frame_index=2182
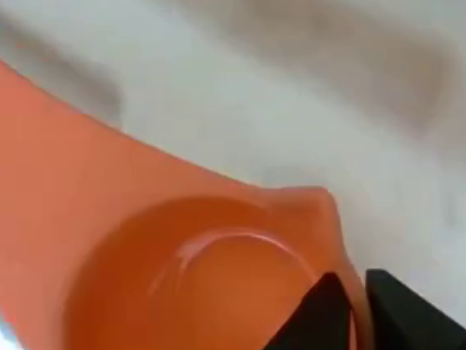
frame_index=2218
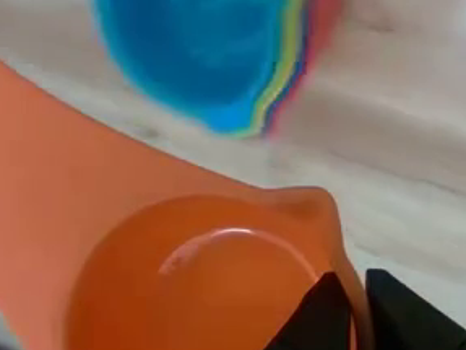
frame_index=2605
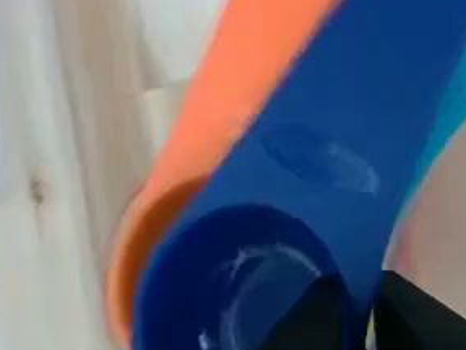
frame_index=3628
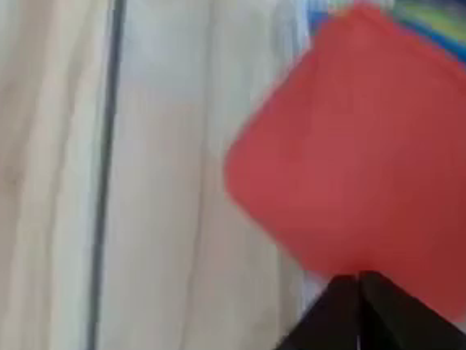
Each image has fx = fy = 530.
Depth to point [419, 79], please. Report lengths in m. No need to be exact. 0.11
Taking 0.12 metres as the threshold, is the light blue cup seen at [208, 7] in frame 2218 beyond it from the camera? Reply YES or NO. YES
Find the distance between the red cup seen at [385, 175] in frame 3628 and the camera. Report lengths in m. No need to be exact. 0.11
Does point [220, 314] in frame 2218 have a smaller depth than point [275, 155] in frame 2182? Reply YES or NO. YES
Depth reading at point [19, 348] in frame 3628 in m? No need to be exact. 0.20
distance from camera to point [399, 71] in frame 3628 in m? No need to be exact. 0.11
